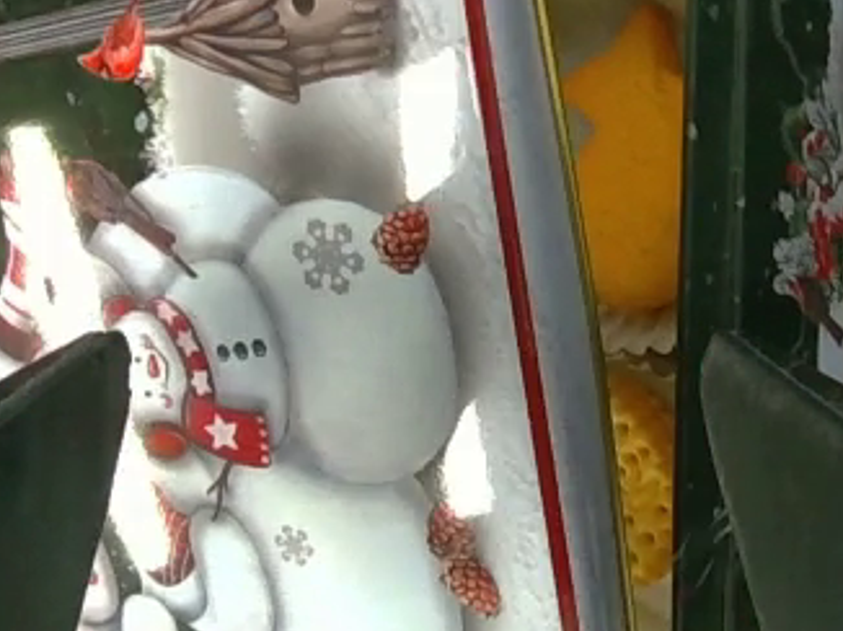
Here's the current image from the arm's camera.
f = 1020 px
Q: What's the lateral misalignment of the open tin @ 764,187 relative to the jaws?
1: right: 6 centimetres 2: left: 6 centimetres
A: 1
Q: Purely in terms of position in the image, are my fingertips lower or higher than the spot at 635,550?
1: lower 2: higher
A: 2
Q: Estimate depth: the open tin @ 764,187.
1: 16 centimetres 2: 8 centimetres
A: 1
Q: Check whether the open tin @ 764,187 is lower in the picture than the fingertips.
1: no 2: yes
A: 1
